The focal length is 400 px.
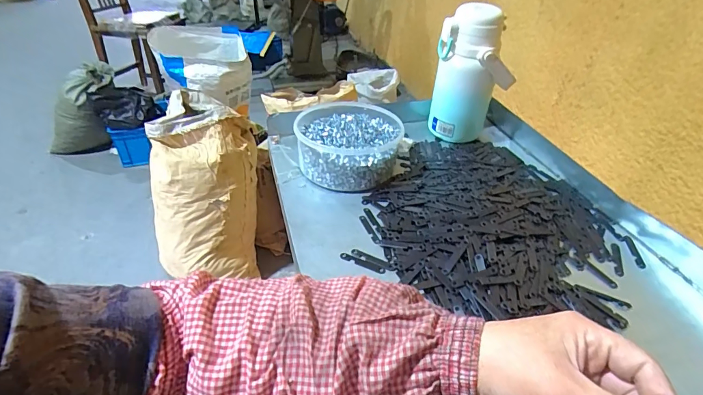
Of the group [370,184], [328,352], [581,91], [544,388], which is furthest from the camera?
[581,91]

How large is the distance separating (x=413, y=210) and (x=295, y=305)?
0.244m

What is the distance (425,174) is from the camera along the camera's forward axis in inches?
22.47

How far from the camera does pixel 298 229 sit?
474mm

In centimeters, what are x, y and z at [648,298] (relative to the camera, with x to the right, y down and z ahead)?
(30.3, 10.3, 40.6)

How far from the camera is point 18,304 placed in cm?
21.8

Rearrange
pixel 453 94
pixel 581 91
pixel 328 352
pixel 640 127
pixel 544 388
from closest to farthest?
pixel 544 388, pixel 328 352, pixel 453 94, pixel 640 127, pixel 581 91

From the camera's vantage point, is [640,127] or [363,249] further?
[640,127]

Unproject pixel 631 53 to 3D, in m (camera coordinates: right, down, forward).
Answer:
(0.863, -0.443, 1.223)

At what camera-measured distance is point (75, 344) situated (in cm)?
23.3

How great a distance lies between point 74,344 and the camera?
233mm

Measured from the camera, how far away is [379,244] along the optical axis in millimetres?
452

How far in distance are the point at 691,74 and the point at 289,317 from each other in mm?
1326

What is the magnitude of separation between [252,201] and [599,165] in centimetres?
120.4

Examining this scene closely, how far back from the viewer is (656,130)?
1169mm

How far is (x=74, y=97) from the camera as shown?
1.906 m

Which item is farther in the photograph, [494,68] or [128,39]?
[128,39]

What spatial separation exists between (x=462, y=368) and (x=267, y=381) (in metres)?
0.130

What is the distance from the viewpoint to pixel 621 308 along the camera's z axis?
394mm

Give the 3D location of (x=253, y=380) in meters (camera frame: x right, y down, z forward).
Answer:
(-0.066, 0.124, 0.268)

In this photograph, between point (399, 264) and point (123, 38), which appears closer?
point (399, 264)

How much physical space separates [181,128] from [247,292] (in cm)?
95.7

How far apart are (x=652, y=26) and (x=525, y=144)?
0.854m
